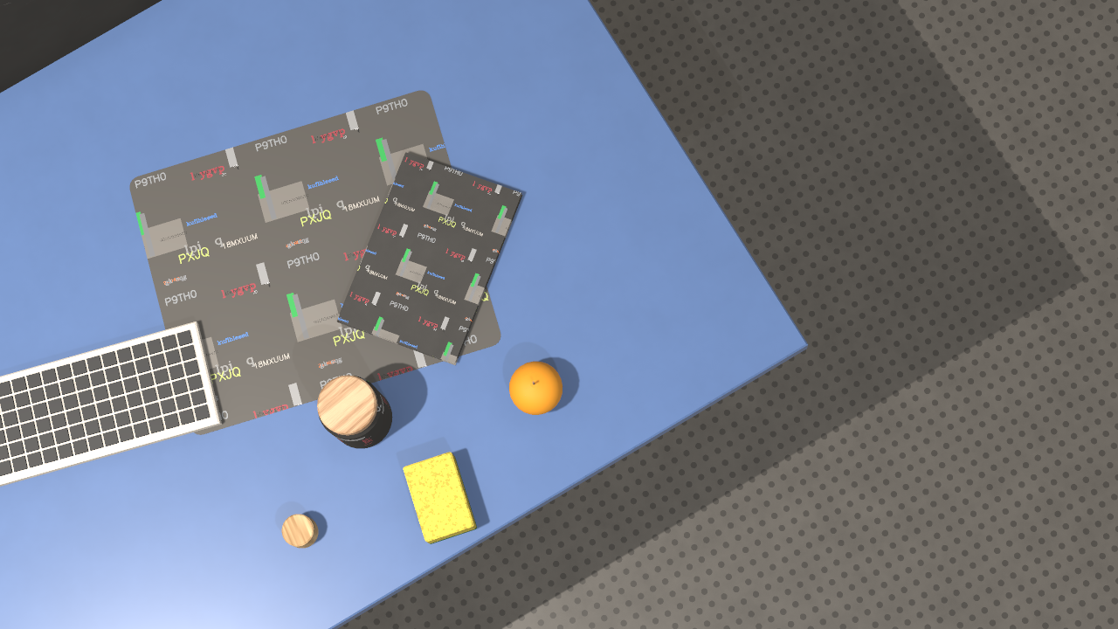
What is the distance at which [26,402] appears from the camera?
7.298 feet

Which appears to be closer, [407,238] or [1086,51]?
[407,238]

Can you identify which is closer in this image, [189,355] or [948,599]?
[189,355]

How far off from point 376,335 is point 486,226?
0.620ft

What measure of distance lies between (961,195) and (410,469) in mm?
1282

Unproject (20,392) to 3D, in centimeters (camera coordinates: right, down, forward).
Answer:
(-65.4, 9.5, 223.1)

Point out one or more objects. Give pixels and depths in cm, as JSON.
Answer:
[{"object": "jar", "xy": [355, 411], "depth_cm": 210.1}, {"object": "keyboard", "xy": [105, 403], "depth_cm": 221.8}]

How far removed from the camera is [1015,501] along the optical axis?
9.635ft

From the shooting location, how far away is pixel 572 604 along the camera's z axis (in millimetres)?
2950

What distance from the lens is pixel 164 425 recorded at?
221.0 cm

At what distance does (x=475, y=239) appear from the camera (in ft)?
7.339

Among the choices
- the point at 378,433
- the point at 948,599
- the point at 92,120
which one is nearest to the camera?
the point at 378,433

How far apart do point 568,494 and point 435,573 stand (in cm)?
24.9

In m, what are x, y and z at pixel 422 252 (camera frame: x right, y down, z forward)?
(-0.166, -0.076, 2.238)

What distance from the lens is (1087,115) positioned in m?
3.060

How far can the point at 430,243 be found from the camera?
7.348 ft

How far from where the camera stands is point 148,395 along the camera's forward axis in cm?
221.6

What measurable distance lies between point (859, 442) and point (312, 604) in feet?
3.695
